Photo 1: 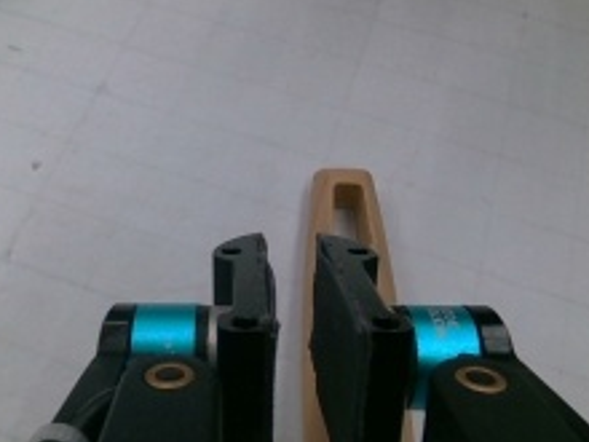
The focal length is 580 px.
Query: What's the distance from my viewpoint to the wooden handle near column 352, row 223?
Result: 16.1cm
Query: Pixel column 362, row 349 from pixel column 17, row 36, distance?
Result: 15.9cm
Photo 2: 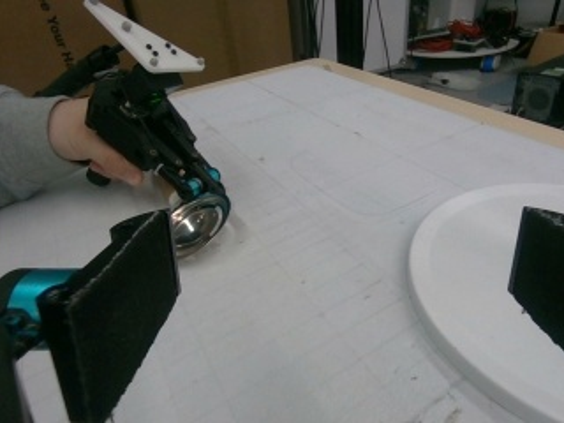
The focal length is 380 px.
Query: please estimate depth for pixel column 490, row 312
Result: 20.6cm
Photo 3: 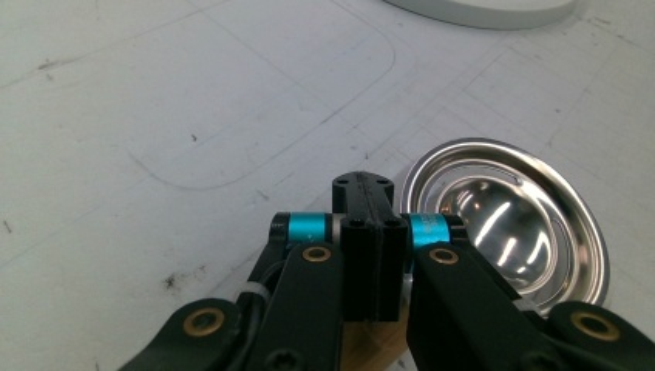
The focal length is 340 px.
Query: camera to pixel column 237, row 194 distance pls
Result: 12.5cm
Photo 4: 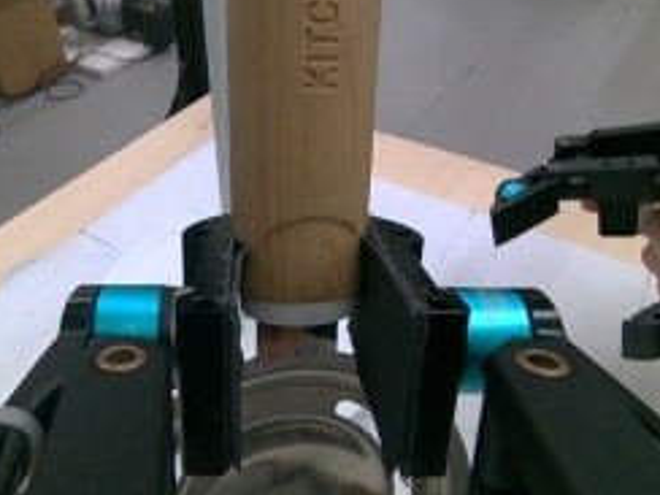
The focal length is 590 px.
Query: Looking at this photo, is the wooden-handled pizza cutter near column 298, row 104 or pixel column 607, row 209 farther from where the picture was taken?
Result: pixel column 607, row 209
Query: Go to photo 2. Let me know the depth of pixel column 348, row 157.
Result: 40.1cm
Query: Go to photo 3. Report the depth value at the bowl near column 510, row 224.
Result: 11.0cm
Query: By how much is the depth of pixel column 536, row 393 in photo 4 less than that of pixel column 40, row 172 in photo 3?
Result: 5.3cm
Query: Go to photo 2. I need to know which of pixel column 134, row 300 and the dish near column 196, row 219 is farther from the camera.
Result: the dish near column 196, row 219
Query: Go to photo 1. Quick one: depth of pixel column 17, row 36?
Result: 17.8cm
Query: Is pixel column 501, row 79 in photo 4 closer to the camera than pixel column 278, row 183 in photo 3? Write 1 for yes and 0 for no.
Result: 0
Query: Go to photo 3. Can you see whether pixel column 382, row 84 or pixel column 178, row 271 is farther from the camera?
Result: pixel column 382, row 84
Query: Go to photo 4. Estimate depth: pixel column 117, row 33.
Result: 225.2cm
